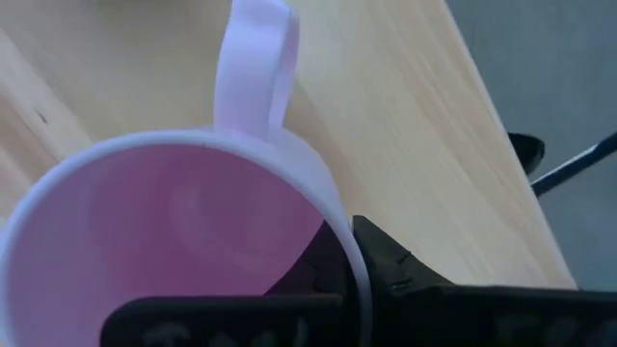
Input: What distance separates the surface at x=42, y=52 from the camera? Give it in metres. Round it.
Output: 0.28 metres
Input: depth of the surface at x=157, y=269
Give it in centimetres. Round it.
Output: 12 centimetres
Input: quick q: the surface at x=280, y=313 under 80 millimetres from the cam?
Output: Yes
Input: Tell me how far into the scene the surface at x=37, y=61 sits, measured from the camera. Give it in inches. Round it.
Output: 11 inches
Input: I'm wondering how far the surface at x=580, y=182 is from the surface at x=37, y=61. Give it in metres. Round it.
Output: 1.73 metres
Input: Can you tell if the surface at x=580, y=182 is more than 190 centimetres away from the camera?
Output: No
